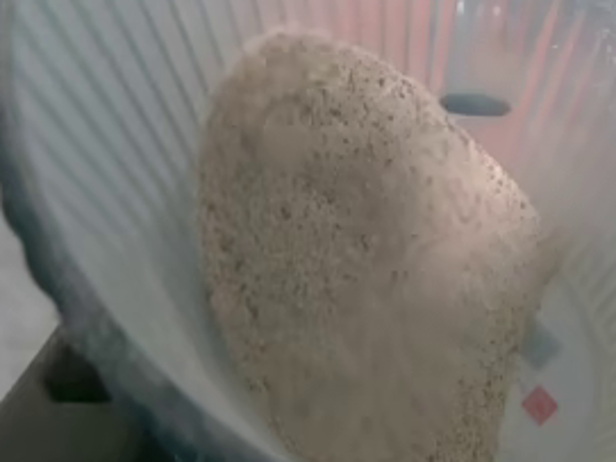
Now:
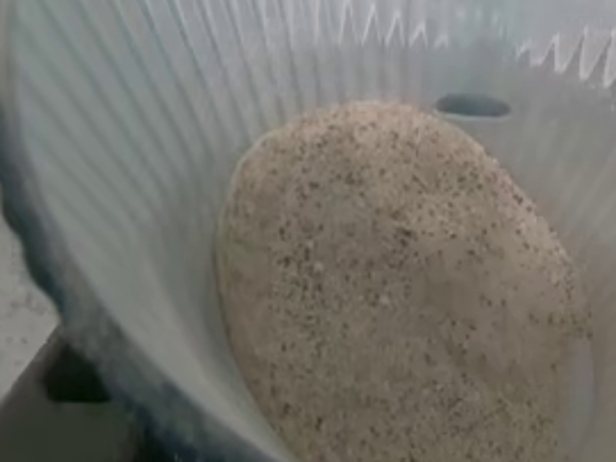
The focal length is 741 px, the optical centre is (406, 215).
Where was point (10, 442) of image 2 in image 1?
on the gripper
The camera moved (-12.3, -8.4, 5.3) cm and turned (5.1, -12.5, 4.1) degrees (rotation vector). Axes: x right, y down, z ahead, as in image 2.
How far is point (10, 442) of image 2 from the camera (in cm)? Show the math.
Same point in image 1: it moves with the camera, so can't triangulate
Depth: about 7.3 cm
